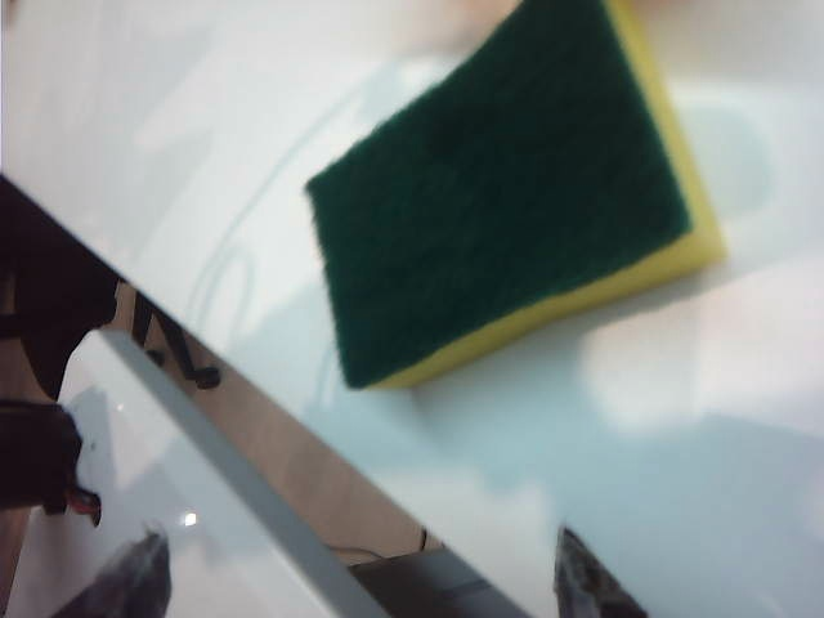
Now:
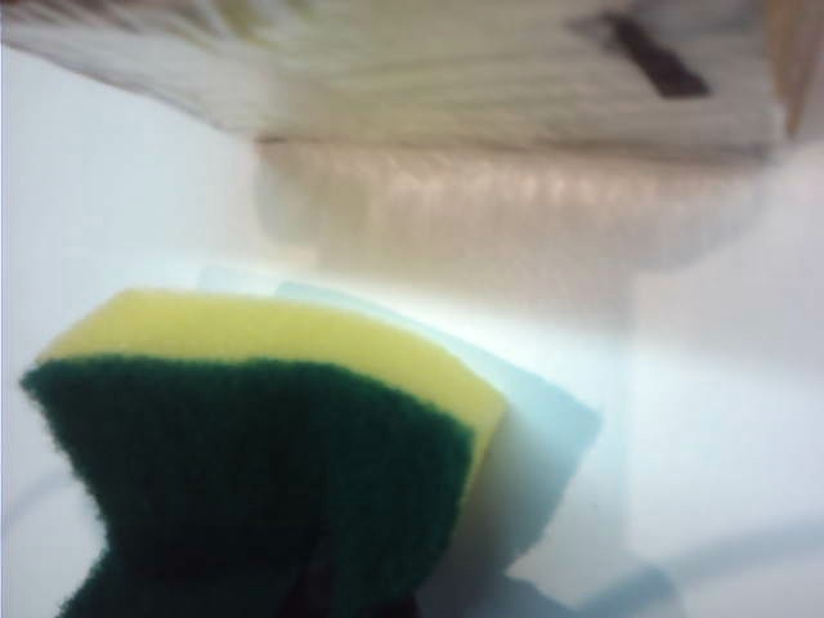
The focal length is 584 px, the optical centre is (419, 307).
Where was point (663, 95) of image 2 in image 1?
out of view
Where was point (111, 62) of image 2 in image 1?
out of view
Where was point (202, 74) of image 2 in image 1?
out of view
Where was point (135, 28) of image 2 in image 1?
out of view
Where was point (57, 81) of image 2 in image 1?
out of view
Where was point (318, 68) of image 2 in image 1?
out of view
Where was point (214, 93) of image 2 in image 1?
out of view
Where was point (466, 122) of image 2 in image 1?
out of view
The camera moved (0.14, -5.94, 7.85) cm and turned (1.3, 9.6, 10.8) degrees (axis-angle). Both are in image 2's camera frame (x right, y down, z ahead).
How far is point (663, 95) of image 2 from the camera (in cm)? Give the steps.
In image 1: out of view, so can't triangulate
Depth ≈ 5.3 cm
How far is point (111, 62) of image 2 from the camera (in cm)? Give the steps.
In image 1: out of view, so can't triangulate
Depth ≈ 7.2 cm
